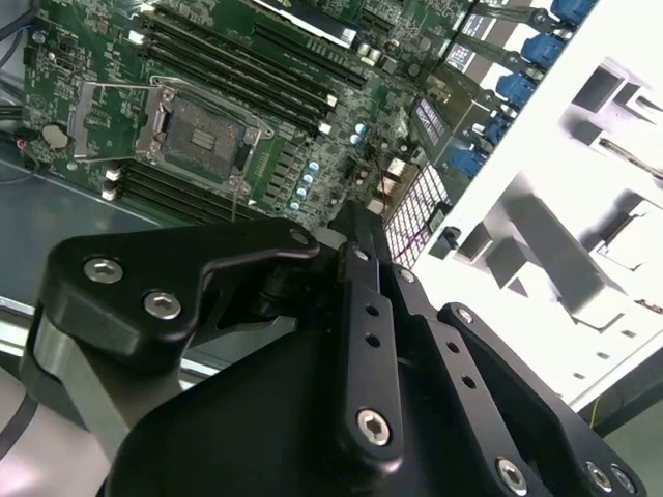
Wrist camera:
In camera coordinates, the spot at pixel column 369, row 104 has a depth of 323 millimeters.
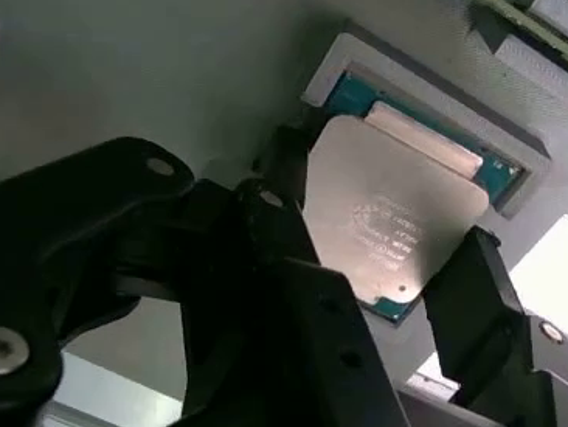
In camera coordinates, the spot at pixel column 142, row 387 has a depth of 213 millimeters.
